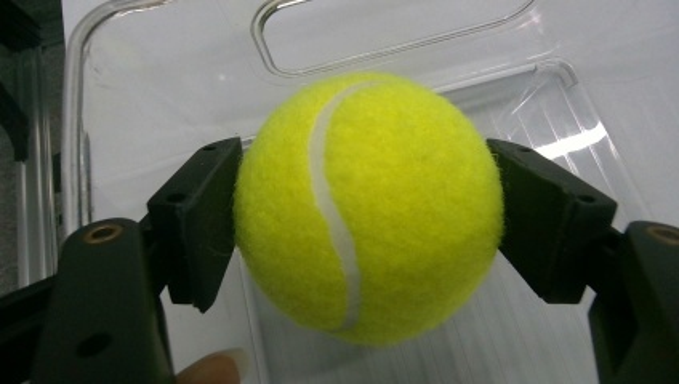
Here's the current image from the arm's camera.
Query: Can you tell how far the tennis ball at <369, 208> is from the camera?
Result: 7.1cm
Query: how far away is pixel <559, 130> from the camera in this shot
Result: 13.7cm
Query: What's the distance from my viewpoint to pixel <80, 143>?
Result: 15.8cm
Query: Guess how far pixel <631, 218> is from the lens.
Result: 12.6cm
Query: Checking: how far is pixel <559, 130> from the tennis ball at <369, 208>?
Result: 10.8cm
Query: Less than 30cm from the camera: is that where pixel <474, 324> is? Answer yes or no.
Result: yes
